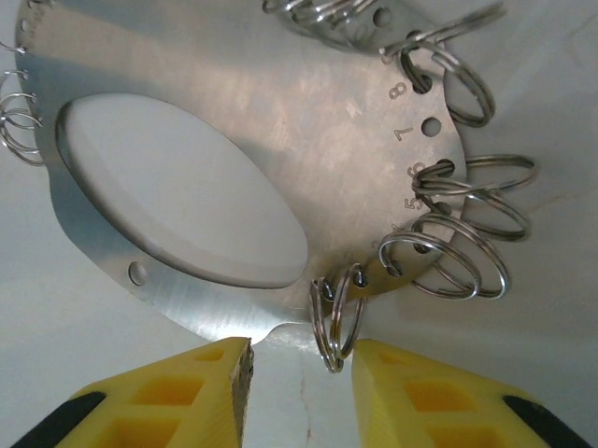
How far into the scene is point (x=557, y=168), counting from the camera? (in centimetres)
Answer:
7 cm
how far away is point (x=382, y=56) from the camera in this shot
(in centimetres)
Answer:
9 cm
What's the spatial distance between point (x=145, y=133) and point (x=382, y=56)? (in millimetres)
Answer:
84 mm
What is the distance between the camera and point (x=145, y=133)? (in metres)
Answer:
0.13 m
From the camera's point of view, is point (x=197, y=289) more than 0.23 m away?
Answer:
no
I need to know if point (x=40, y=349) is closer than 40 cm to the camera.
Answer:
yes
